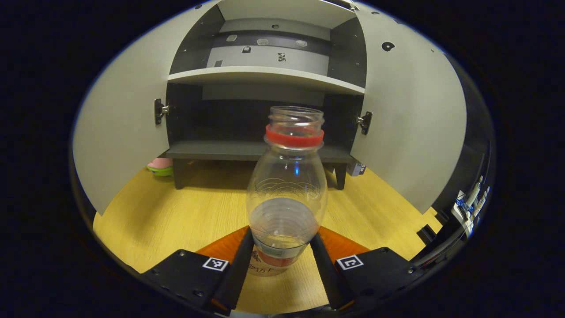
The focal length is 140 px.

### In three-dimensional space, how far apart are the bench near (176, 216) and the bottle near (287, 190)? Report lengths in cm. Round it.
Approx. 30 centimeters

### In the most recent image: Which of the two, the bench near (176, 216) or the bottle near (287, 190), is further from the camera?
The bench

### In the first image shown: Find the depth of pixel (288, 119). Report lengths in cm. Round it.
Approx. 8 centimeters

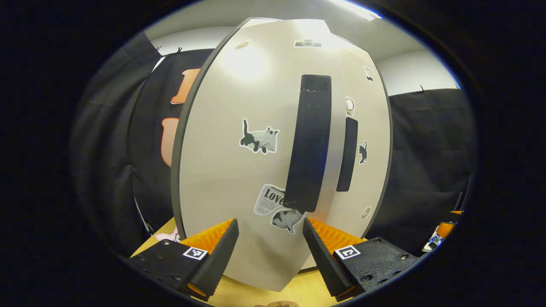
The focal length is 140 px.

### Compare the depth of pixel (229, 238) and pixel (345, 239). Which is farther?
Pixel (229, 238)

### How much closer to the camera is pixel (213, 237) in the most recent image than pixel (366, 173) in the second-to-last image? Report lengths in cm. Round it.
40 centimeters

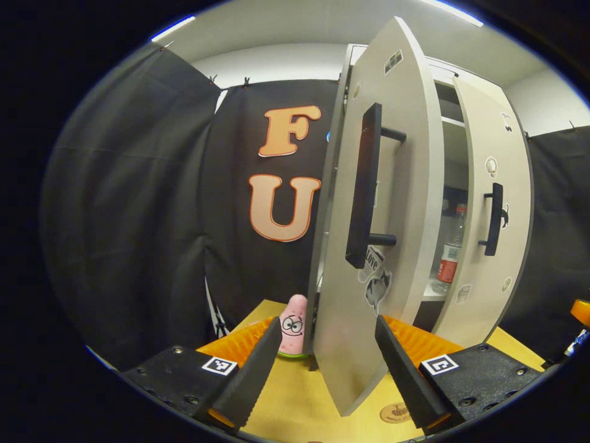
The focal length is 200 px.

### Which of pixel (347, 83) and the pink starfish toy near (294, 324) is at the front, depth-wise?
Pixel (347, 83)

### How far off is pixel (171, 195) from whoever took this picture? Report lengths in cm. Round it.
Approx. 73 centimeters

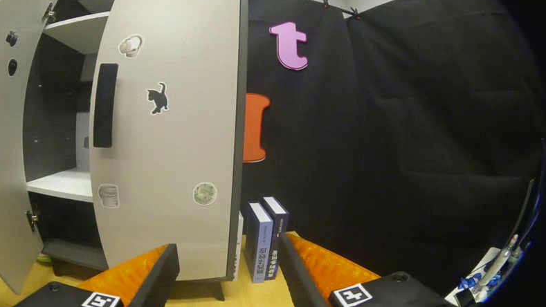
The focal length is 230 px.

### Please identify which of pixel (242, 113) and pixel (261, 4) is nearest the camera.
Pixel (242, 113)

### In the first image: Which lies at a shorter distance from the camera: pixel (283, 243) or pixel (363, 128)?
Pixel (283, 243)

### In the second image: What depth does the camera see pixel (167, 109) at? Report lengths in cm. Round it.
Approx. 59 centimeters

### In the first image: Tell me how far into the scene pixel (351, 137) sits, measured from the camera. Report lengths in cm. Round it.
Approx. 34 centimeters

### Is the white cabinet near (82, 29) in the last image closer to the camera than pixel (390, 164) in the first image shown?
No

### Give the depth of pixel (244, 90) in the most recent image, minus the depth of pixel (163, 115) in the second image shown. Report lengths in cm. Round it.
-19 centimeters

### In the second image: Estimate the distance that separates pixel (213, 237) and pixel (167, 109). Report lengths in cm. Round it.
Approx. 85 centimeters

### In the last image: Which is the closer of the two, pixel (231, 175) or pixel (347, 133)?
Pixel (231, 175)

